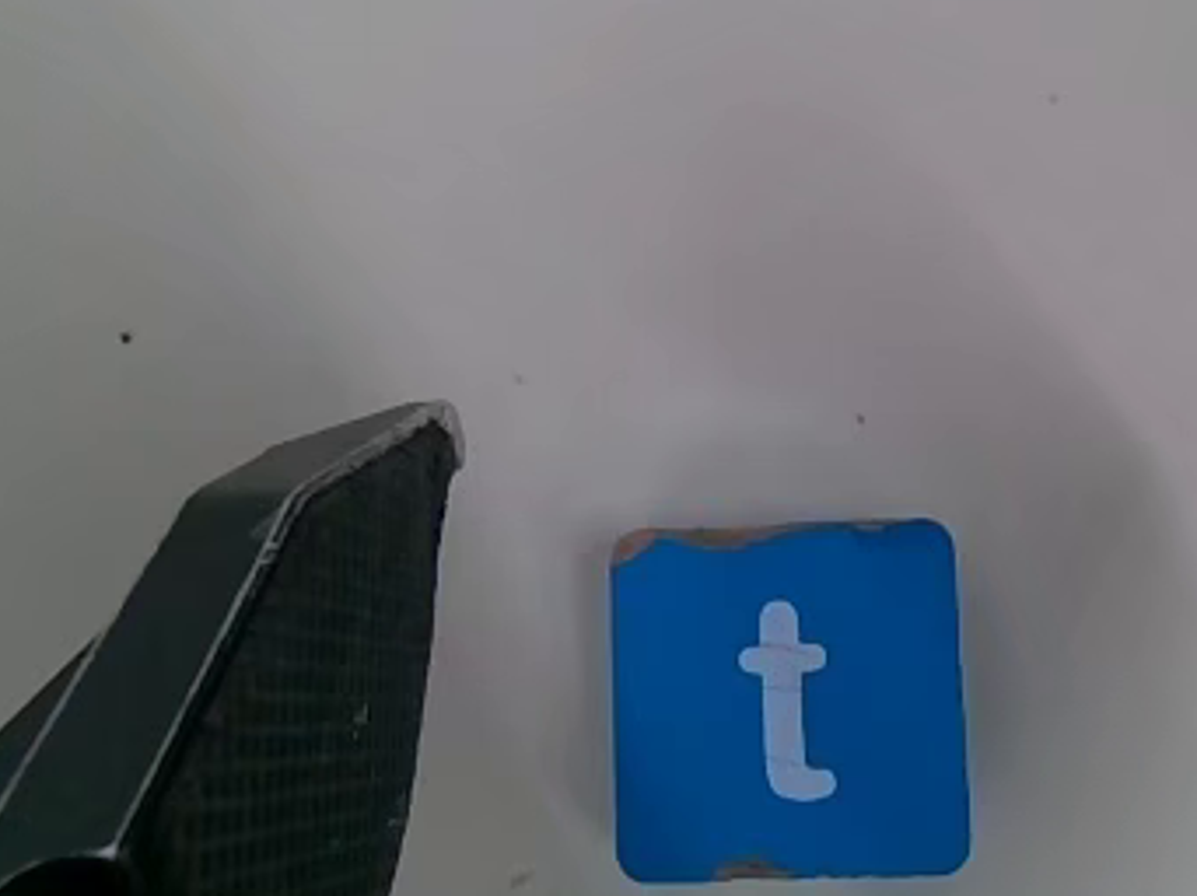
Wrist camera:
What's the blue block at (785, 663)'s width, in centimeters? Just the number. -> 3
